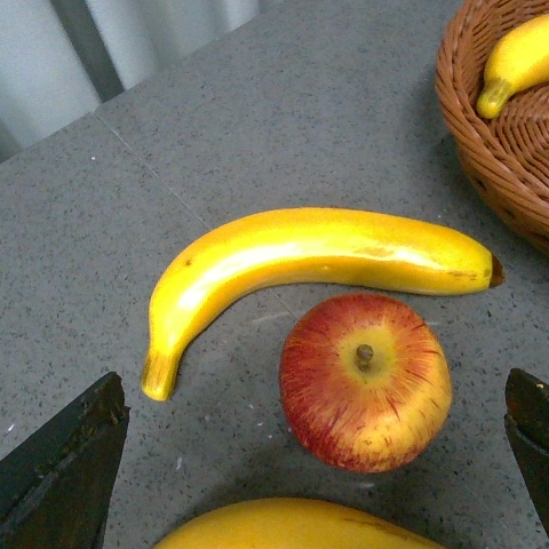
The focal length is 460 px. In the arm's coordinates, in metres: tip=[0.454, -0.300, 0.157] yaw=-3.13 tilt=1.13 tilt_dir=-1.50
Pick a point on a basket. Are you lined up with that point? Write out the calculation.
Basket: at (547, 165)
Where the gripper would land if it went straight down: (313, 488)
Offset right in the image ≈ 0.149 m
Offset up in the image ≈ 0.172 m
Image right, in the arm's axes = (cos(yaw), sin(yaw)) = (cos(-3.13), sin(-3.13)) = (-1.000, -0.012)
Image up, in the arm's axes = (-sin(yaw), cos(yaw)) = (0.012, -1.000)
Move = offset right × image right + offset up × image up = 0.149 × (-1.000, -0.012) + 0.172 × (0.012, -1.000) = (-0.147, -0.174) m
Target = tip + move = (0.454, -0.300) + (-0.147, -0.174) = (0.307, -0.474) m
Length of the move = √((-0.147)² + (-0.174)²) = 0.228 m
Lined up (within 0.02 m)? 0.228 ≥ 0.02, so no
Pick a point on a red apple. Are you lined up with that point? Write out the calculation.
Red apple: at (364, 374)
Where the gripper would land if it went straight down: (313, 488)
Offset right in the image ≈ 0.021 m
Offset up in the image ≈ 0.029 m
Image right, in the arm's axes = (cos(yaw), sin(yaw)) = (cos(-3.13), sin(-3.13)) = (-1.000, -0.012)
Image up, in the arm's axes = (-sin(yaw), cos(yaw)) = (0.012, -1.000)
Move = offset right × image right + offset up × image up = 0.021 × (-1.000, -0.012) + 0.029 × (0.012, -1.000) = (-0.021, -0.029) m
Target = tip + move = (0.454, -0.300) + (-0.021, -0.029) = (0.433, -0.329) m
Length of the move = √((-0.021)² + (-0.029)²) = 0.036 m
Lined up (within 0.02 m)? 0.036 ≥ 0.02, so no
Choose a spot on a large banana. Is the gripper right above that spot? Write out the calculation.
Large banana: at (299, 245)
Where the gripper would land if it went straight down: (313, 488)
Offset right in the image ≈ -0.002 m
Offset up in the image ≈ 0.109 m
Image right, in the arm's axes = (cos(yaw), sin(yaw)) = (cos(-3.13), sin(-3.13)) = (-1.000, -0.012)
Image up, in the arm's axes = (-sin(yaw), cos(yaw)) = (0.012, -1.000)
Move = offset right × image right + offset up × image up = -0.002 × (-1.000, -0.012) + 0.109 × (0.012, -1.000) = (0.003, -0.109) m
Target = tip + move = (0.454, -0.300) + (0.003, -0.109) = (0.457, -0.409) m
Length of the move = √(0.003² + (-0.109)²) = 0.109 m
Lined up (within 0.02 m)? 0.109 ≥ 0.02, so no
